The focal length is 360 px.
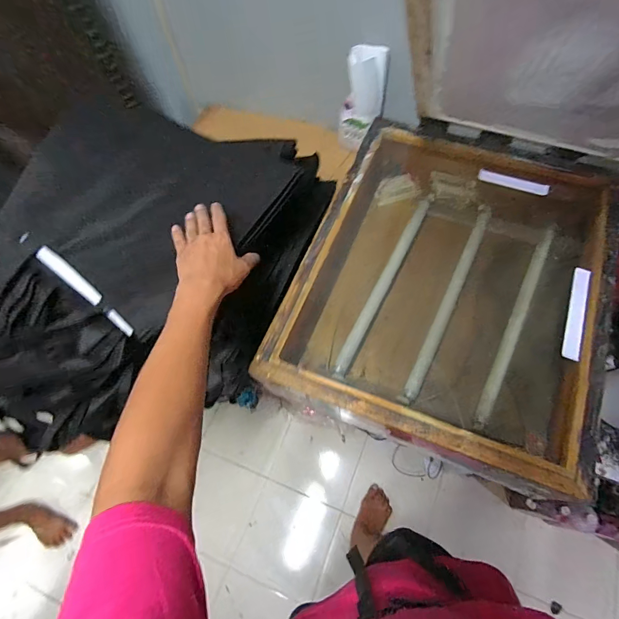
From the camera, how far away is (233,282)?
0.477 meters

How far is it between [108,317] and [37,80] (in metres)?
0.705

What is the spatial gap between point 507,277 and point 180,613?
2.514 ft

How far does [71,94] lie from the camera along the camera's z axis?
0.924 m

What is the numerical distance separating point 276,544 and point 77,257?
3.631ft

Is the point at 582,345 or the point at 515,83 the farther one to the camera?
the point at 582,345

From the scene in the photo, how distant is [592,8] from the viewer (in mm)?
294

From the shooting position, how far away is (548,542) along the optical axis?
108.7cm

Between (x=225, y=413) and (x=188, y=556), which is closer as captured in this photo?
(x=188, y=556)

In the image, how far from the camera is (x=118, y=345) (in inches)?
20.79

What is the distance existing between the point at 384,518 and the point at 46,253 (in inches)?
48.26

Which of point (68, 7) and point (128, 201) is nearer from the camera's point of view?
point (128, 201)

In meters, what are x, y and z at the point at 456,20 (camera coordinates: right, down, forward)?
(0.148, -0.288, 0.352)

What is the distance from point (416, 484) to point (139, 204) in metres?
1.233

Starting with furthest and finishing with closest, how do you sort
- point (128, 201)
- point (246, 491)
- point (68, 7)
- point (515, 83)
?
point (246, 491)
point (68, 7)
point (128, 201)
point (515, 83)

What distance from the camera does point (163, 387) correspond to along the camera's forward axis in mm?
344

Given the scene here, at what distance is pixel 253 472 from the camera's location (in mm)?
1314

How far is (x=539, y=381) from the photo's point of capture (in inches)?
24.47

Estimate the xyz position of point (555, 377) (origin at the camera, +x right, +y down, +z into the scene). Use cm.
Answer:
(44.7, 12.4, 61.3)

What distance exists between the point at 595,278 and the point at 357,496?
1105 mm

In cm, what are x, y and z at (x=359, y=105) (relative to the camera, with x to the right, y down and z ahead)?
(11.9, -46.8, 82.0)

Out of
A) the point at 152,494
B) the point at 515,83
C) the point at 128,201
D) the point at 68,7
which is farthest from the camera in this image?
the point at 68,7

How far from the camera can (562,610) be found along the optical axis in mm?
1023
